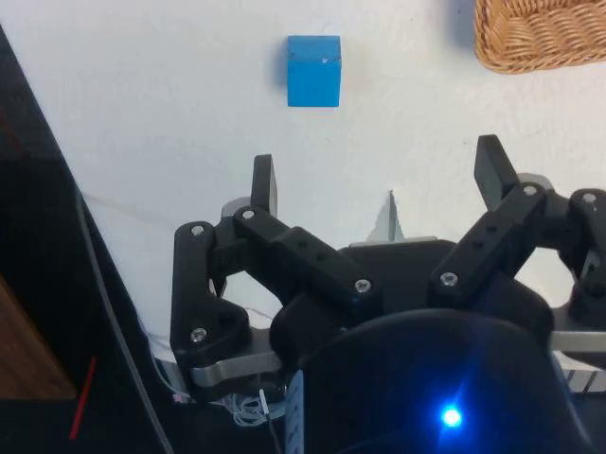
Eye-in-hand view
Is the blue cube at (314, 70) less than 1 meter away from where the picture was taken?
yes
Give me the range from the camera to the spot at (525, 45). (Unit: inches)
20.3 inches
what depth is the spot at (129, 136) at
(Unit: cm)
64.7 centimeters
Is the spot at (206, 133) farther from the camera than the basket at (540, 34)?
yes
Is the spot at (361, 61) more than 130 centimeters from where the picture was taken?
no
